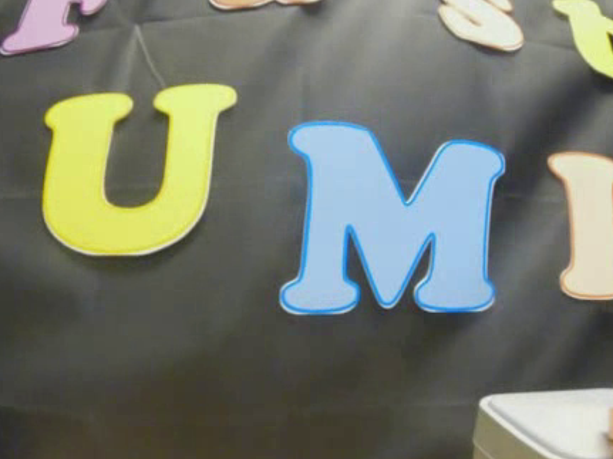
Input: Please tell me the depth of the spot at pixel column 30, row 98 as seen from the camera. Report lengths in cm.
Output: About 65.5 cm.
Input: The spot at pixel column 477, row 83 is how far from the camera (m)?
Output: Approximately 0.692 m.
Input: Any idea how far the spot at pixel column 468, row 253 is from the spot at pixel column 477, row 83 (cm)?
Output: Approximately 32.9 cm.
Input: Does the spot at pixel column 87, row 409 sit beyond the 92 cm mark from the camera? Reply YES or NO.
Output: NO
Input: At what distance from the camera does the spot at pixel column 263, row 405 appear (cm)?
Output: Its depth is about 60.4 cm.
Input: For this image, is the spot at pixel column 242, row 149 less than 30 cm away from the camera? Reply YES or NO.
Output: NO
